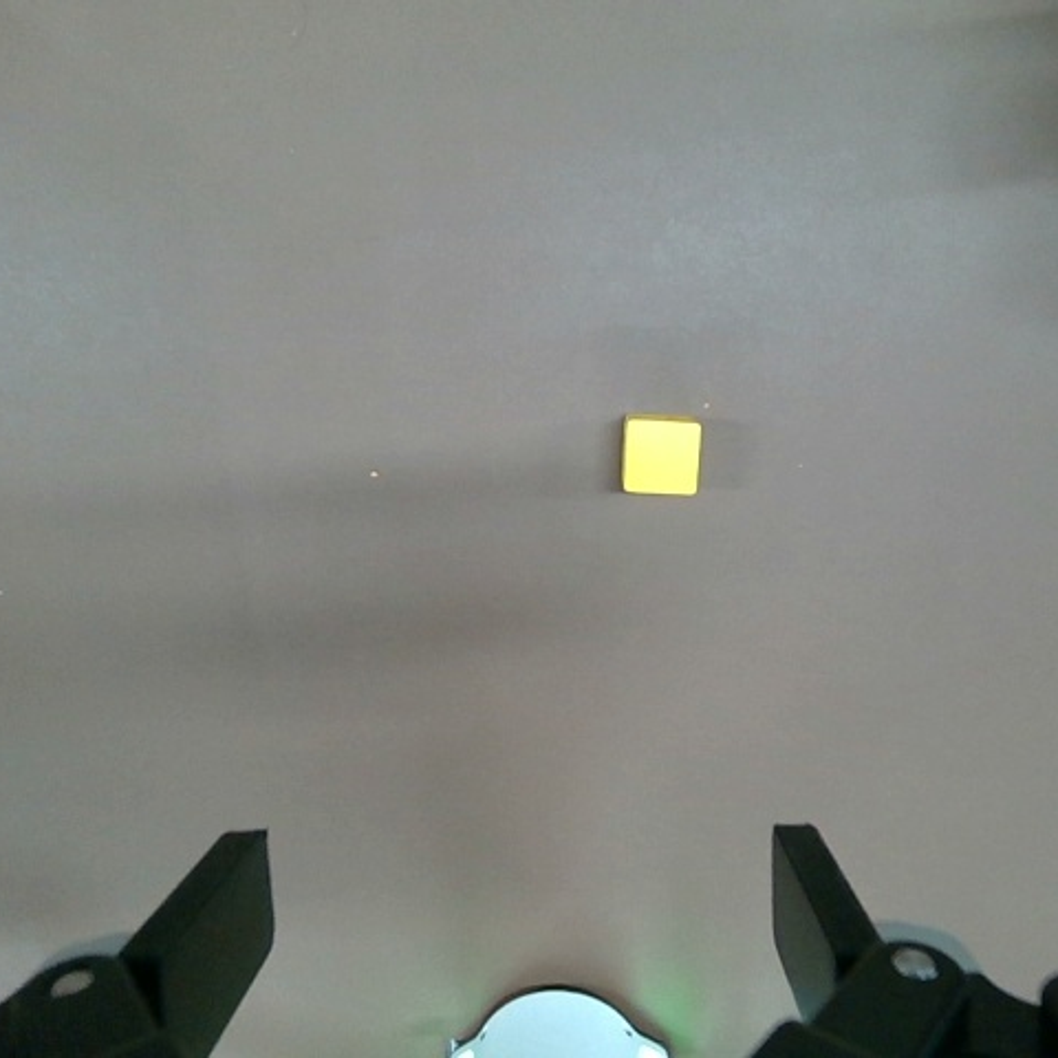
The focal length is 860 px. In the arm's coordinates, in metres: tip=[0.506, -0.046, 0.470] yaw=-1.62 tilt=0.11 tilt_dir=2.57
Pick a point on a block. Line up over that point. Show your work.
Block: pixel (660, 459)
Spot straight below the gripper: (591, 477)
Offset right in the image ≈ 0.047 m
Offset up in the image ≈ 0.018 m
Image right, in the arm's axes = (cos(yaw), sin(yaw)) = (cos(-1.62), sin(-1.62)) = (-0.049, -0.999)
Image up, in the arm's axes = (-sin(yaw), cos(yaw)) = (0.999, -0.049)
Move = offset right × image right + offset up × image up = 0.047 × (-0.049, -0.999) + 0.018 × (0.999, -0.049) = (0.016, -0.048) m
New position = tip + move = (0.506, -0.046) + (0.016, -0.048) = (0.522, -0.094) m
Length of the move = √(0.016² + (-0.048)²) = 0.051 m
Already lined up (within 0.02 m)? 0.051 ≥ 0.02, so no
